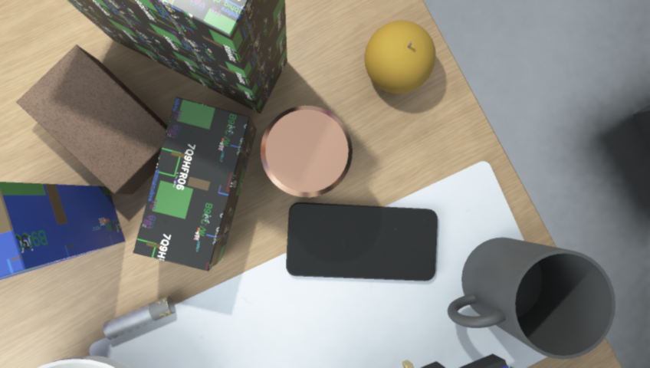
Estimate how far from the lens the box at column 195, row 185 is. Tell me briefly.
Answer: The camera is 367mm from the box at column 195, row 185.
What is the distance between the camera and the battery at column 139, row 317? Tell me briefly.
Answer: 414mm from the camera.
The spot at column 215, row 304 — depth? Tell me briefly.
Answer: Approximately 438mm.
Q: distance between the mug at column 546, row 296 and the battery at column 139, row 317? Tell me briefly.
Answer: Somewhere around 413mm.
Checking: how far is the spot at column 349, row 63 from the box at column 195, row 185? Tell me briefly.
Answer: Approximately 209mm.
Of the mug at column 546, row 296 and the spot at column 82, row 234, is the latter farther from the camera?
Answer: no
